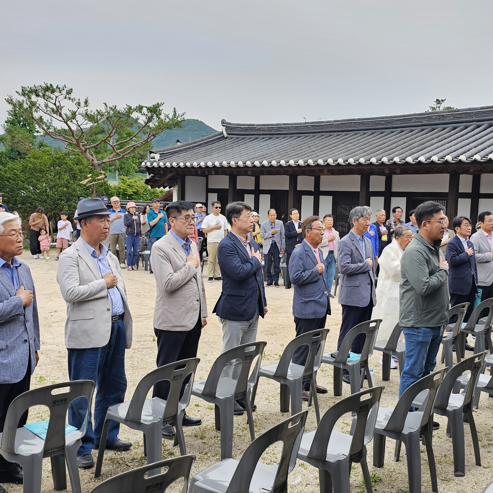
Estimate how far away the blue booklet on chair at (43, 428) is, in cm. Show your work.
Endpoints: (23, 426), (77, 429)
Physical size: about 30.8 cm
Apparent size = sqrt((77 - 23)^2 + (429 - 426)^2) = 54 px
Focal length: about 530 px
Distance = focal length * physical size / apparent size = 530 * 30.8 / 54 = 302.3 cm
